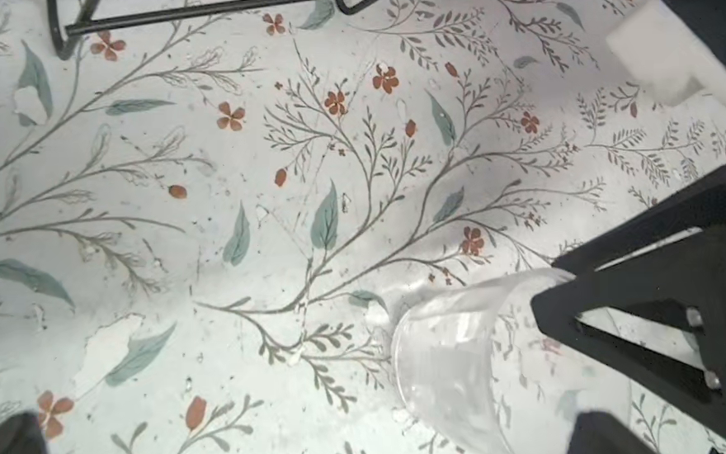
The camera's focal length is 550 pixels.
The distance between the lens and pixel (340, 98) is 10.8 in.
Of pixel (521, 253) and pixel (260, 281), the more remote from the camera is pixel (521, 253).
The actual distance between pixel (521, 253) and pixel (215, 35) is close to 7.6 in.
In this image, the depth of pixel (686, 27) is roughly 6.0 in.
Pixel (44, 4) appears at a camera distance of 8.4 in.
